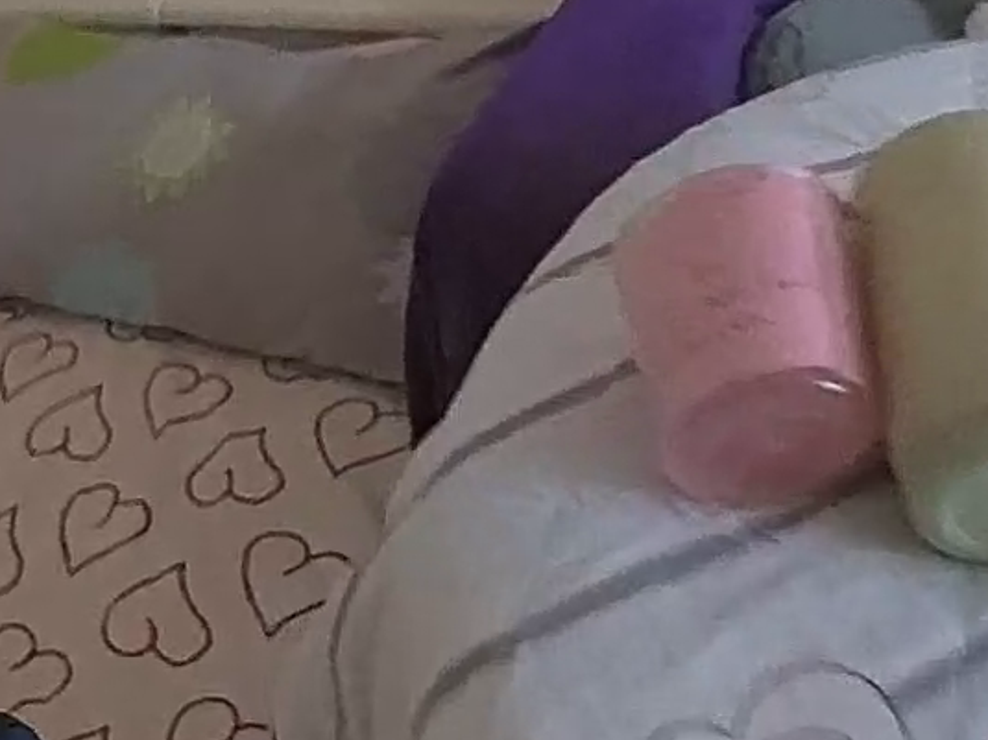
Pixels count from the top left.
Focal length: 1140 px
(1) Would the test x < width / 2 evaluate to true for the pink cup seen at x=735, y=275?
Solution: No
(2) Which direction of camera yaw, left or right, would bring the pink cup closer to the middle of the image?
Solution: Right
